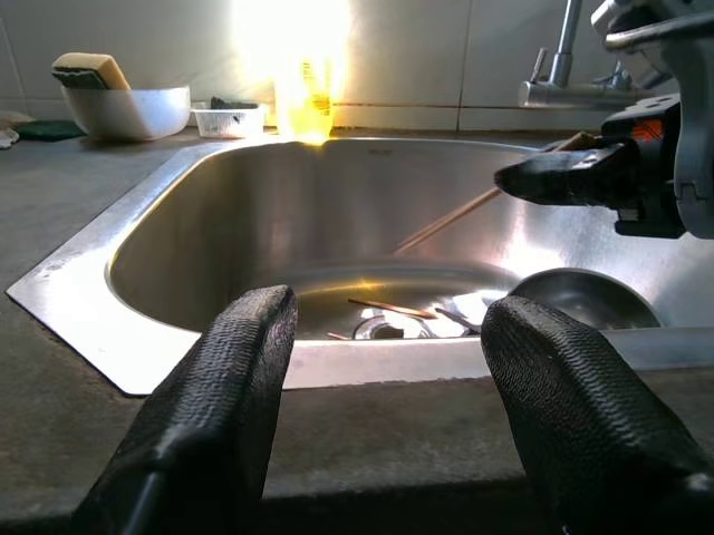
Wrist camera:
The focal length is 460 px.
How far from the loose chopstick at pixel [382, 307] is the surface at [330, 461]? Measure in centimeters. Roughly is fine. 48 cm
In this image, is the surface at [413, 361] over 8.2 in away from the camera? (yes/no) no
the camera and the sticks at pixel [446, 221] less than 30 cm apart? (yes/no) no
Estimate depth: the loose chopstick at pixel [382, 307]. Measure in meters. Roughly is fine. 0.60 m
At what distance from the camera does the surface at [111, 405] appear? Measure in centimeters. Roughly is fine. 13 cm
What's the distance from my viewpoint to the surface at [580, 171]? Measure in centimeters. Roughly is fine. 20 cm
